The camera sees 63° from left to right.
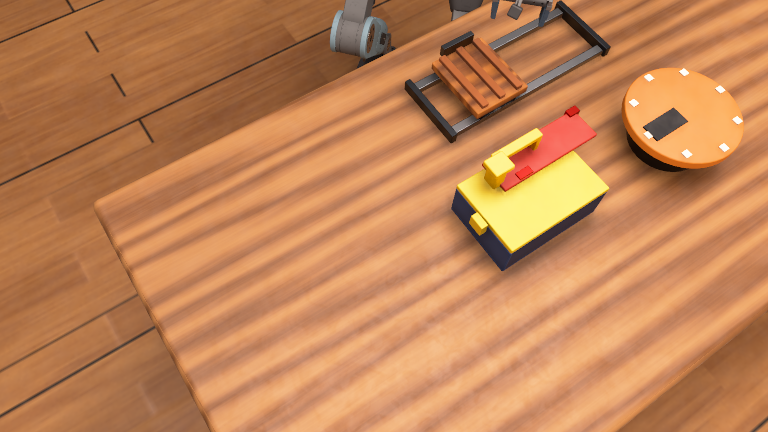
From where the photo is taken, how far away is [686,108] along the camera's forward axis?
1387mm

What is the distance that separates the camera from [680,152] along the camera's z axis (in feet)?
4.374

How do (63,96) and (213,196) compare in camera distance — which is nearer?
(213,196)

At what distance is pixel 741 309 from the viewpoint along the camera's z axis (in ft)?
4.235

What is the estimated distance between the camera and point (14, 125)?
7.739ft

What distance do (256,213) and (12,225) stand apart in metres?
1.289

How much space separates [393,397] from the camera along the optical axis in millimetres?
1192

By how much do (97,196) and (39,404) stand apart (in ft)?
2.357

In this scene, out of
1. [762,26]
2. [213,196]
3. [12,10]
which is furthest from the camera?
[12,10]

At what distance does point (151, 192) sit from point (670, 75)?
119.1cm

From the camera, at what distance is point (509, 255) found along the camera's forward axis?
4.074ft

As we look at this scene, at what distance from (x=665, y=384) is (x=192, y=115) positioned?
1877mm

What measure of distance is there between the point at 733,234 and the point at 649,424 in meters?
0.812

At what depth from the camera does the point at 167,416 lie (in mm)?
1894

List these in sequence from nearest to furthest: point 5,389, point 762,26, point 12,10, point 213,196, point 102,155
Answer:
point 213,196
point 762,26
point 5,389
point 102,155
point 12,10

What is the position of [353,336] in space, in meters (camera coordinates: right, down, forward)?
(-0.060, 0.238, 1.244)

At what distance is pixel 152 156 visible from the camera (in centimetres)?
231.2

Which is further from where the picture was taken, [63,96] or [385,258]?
[63,96]

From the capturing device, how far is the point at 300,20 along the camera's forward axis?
2.635m

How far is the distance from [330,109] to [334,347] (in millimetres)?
574

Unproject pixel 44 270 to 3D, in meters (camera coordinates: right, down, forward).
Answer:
(-1.131, 0.182, 2.098)

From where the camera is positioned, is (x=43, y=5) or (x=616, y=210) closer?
(x=616, y=210)

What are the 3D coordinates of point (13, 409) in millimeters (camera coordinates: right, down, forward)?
(-1113, 581, 1892)
